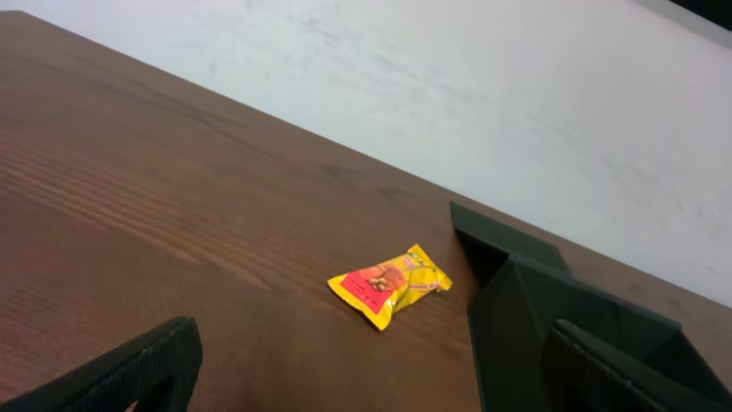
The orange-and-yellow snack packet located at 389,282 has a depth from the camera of 13.1 in.
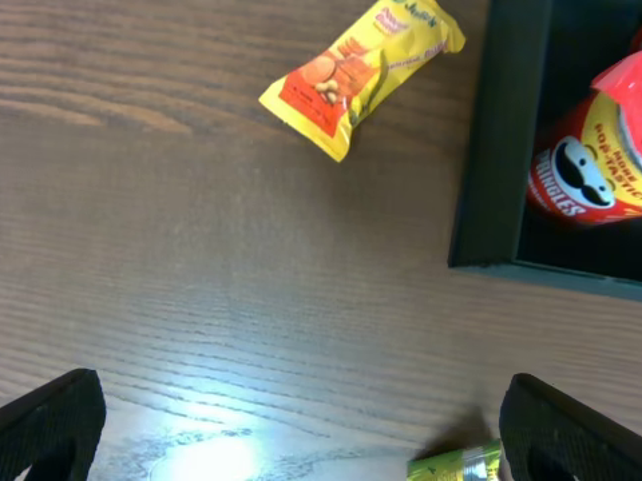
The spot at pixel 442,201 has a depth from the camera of 10.8 in.
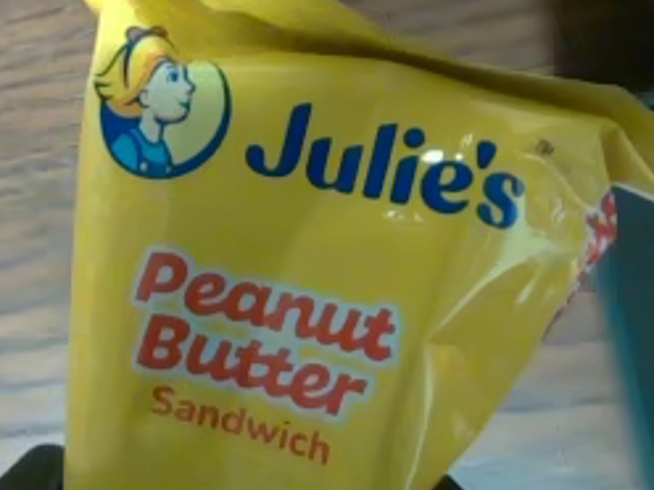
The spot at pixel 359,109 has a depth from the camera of 2.9 in.
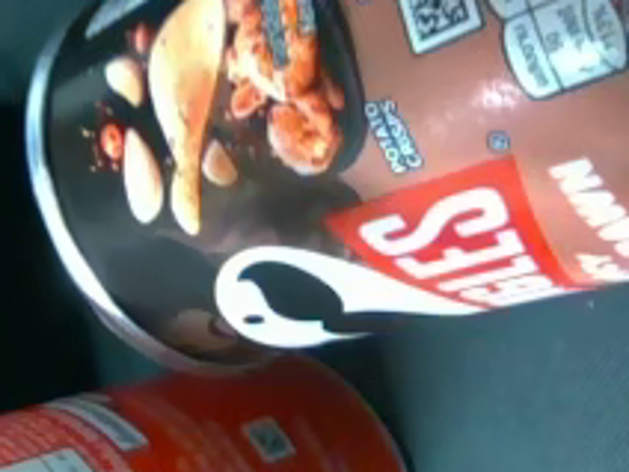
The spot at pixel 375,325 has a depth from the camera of 5.3 in.
